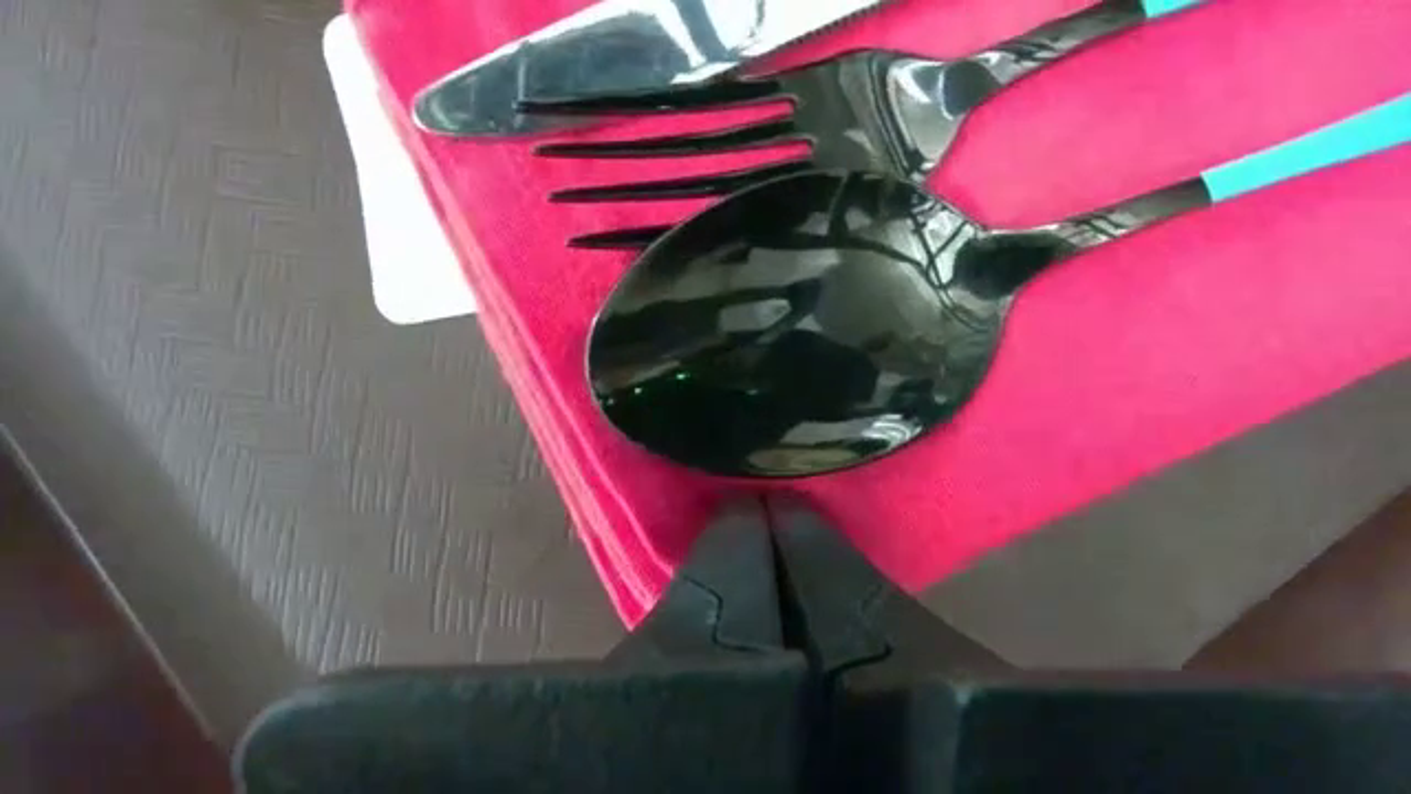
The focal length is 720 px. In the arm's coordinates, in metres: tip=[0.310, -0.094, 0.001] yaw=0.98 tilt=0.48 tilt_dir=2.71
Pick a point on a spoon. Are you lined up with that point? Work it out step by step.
Spoon: pixel (796, 340)
Going straight down, the gripper lands at: (776, 525)
Gap right in the picture: about 0.003 m
Gap up in the picture: about 0.027 m
Picture right, in the arm's axes = (cos(yaw), sin(yaw)) = (cos(0.98), sin(0.98)) = (0.557, 0.830)
Picture up, in the arm's axes = (-sin(yaw), cos(yaw)) = (-0.830, 0.557)
Move = gap right * picture right + gap up * picture up = 0.003 * (0.557, 0.830) + 0.027 * (-0.830, 0.557) = (-0.021, 0.018) m
Target = tip + move = (0.310, -0.094) + (-0.021, 0.018) = (0.289, -0.076) m
Length of the move = sqrt((-0.021)^2 + 0.018^2) = 0.028 m
Lined up (within 0.02 m)? 0.028 >= 0.02, so no
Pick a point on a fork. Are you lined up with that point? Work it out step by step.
Fork: pixel (885, 102)
Going straight down, the gripper lands at: (776, 525)
Gap right in the picture: about 0.018 m
Gap up in the picture: about 0.065 m
Picture right, in the arm's axes = (cos(yaw), sin(yaw)) = (cos(0.98), sin(0.98)) = (0.557, 0.830)
Picture up, in the arm's axes = (-sin(yaw), cos(yaw)) = (-0.830, 0.557)
Move = gap right * picture right + gap up * picture up = 0.018 * (0.557, 0.830) + 0.065 * (-0.830, 0.557) = (-0.044, 0.051) m
Target = tip + move = (0.310, -0.094) + (-0.044, 0.051) = (0.266, -0.043) m
Length of the move = sqrt((-0.044)^2 + 0.051^2) = 0.067 m
Lined up (within 0.02 m)? 0.067 >= 0.02, so no
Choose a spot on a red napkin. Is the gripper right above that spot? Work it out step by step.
Red napkin: pixel (1226, 316)
Going straight down, the gripper lands at: (776, 525)
Gap right in the picture: about 0.070 m
Gap up in the picture: about 0.032 m
Picture right, in the arm's axes = (cos(yaw), sin(yaw)) = (cos(0.98), sin(0.98)) = (0.557, 0.830)
Picture up, in the arm's axes = (-sin(yaw), cos(yaw)) = (-0.830, 0.557)
Move = gap right * picture right + gap up * picture up = 0.070 * (0.557, 0.830) + 0.032 * (-0.830, 0.557) = (0.012, 0.076) m
Target = tip + move = (0.310, -0.094) + (0.012, 0.076) = (0.322, -0.018) m
Length of the move = sqrt(0.012^2 + 0.076^2) = 0.077 m
Lined up (within 0.02 m)? 0.077 >= 0.02, so no
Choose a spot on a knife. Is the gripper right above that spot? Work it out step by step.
Knife: pixel (633, 45)
Going straight down, the gripper lands at: (776, 525)
Gap right in the picture: about -0.020 m
Gap up in the picture: about 0.073 m
Picture right, in the arm's axes = (cos(yaw), sin(yaw)) = (cos(0.98), sin(0.98)) = (0.557, 0.830)
Picture up, in the arm's axes = (-sin(yaw), cos(yaw)) = (-0.830, 0.557)
Move = gap right * picture right + gap up * picture up = -0.020 * (0.557, 0.830) + 0.073 * (-0.830, 0.557) = (-0.072, 0.024) m
Target = tip + move = (0.310, -0.094) + (-0.072, 0.024) = (0.238, -0.070) m
Length of the move = sqrt((-0.072)^2 + 0.024^2) = 0.076 m
Lined up (within 0.02 m)? 0.076 >= 0.02, so no
